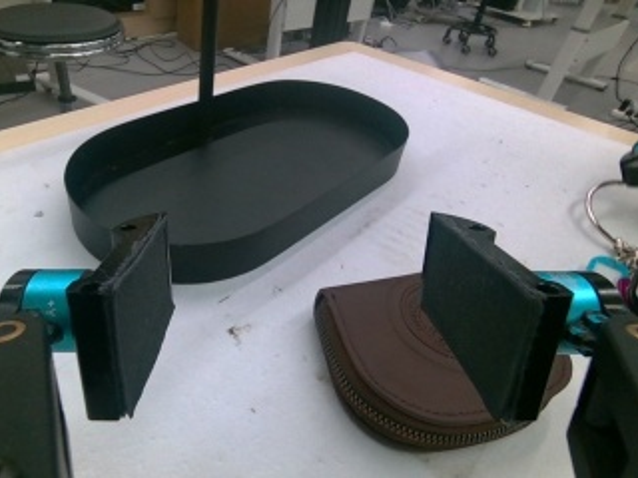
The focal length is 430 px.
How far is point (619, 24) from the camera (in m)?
2.375
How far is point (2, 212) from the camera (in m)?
0.281
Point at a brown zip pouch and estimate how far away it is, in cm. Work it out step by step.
Location: (395, 337)
Edge pixels: (342, 285), (460, 447)
Span in pixels = sqrt((460 - 342)^2 + (447 - 285)^2) = 200 px
Real span ≈ 8.7 cm
Distance = focal length * real span / span in pixels = 430 * 8.7 / 200 = 18.7 cm
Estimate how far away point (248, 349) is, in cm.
21.8
